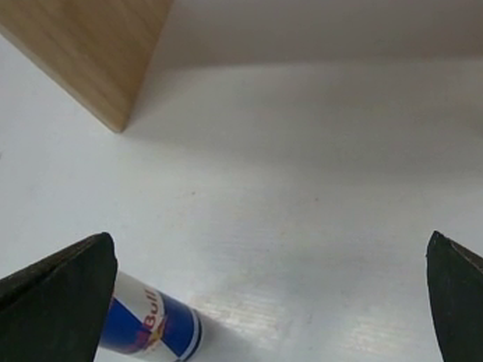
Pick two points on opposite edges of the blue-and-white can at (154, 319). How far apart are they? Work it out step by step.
Actual size ≈ 4.9 cm
Opposite edges: (142, 358), (163, 293)
Size in the image = √((163 − 142)² + (358 − 293)²) = 68 px
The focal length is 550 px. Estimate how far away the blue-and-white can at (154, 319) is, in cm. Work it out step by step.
Depth = focal length × actual size / size in the image = 550 × 4.9 / 68 = 39.6 cm
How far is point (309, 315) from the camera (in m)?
0.43
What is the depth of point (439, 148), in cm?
45.6
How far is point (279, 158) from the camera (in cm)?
50.4
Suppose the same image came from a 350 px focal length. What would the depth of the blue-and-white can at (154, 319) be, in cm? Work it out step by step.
Depth = focal length × actual size / size in the image = 350 × 4.9 / 68 = 25.2 cm
